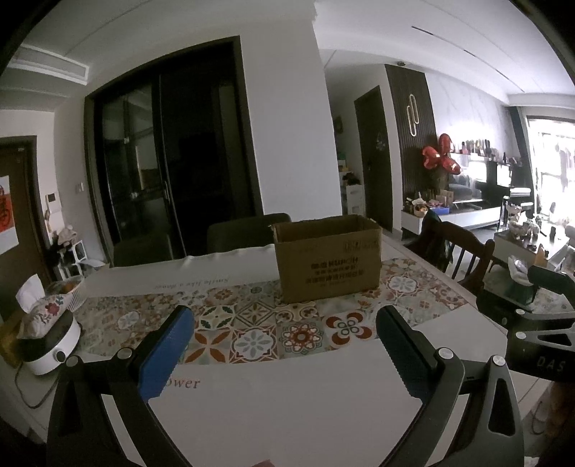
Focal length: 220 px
<question>For my lab report, what is the width of the open brown cardboard box?
(A) 11.5 cm (B) 44.0 cm (C) 22.5 cm</question>
<answer>C</answer>
<question>What's the camera's distance to the open brown cardboard box?
(A) 44.8 cm (B) 14.7 cm (C) 25.6 cm</question>
<answer>A</answer>
<question>What depth would a depth sensor at the camera report for the patterned table runner?
(A) 41.6 cm (B) 88.4 cm</question>
<answer>A</answer>
<question>In the actual world, the open brown cardboard box at (328, 259) is how far from the patterned table runner at (252, 331)?
(A) 21.3 cm (B) 156.0 cm (C) 80.3 cm (D) 41.4 cm</question>
<answer>A</answer>
